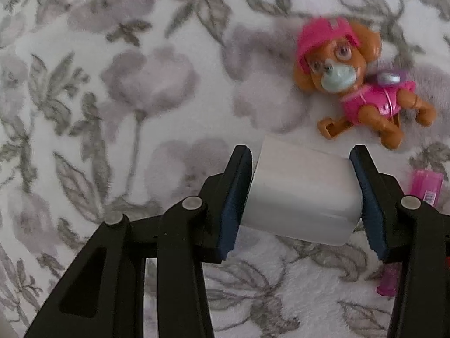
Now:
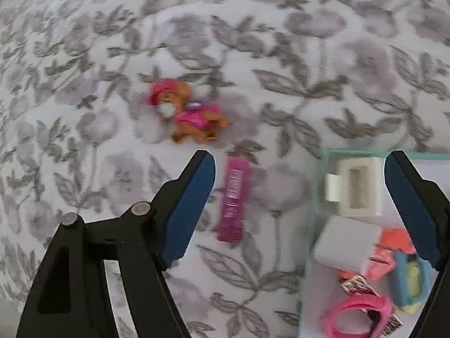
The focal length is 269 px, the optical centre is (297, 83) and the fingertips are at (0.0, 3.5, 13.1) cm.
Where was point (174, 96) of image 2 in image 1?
[355, 53]
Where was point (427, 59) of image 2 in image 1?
out of view
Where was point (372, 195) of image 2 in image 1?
out of view
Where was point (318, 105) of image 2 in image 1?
out of view
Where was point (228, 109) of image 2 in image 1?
[423, 90]
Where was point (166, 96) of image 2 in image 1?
[339, 50]
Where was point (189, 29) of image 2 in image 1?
out of view
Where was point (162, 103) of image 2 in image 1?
[331, 62]
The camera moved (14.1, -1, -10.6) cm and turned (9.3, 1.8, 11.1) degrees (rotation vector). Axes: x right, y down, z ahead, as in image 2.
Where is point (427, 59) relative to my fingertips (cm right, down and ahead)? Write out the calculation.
Same point in image 1: out of view, so can't triangulate
Depth ≈ 29.7 cm
Right of the camera ≈ 15.6 cm
Down from the camera ≈ -2.9 cm
From the fingertips = (right, down, depth) - fingertips = (15.6, -2.9, 29.7) - (0.0, 3.5, 13.1) = (15.6, -6.4, 16.6) cm
Would the fingertips close on that exact spot? no
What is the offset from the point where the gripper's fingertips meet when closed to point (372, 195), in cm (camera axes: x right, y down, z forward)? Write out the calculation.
Same point in image 1: out of view, so can't triangulate
Depth ≈ 20.2 cm
Right of the camera ≈ 6.2 cm
Down from the camera ≈ 9.2 cm
From the fingertips = (right, down, depth) - fingertips = (6.2, 9.2, 20.2) - (0.0, 3.5, 13.1) = (6.2, 5.7, 7.1) cm
Would the fingertips close on that exact spot? no
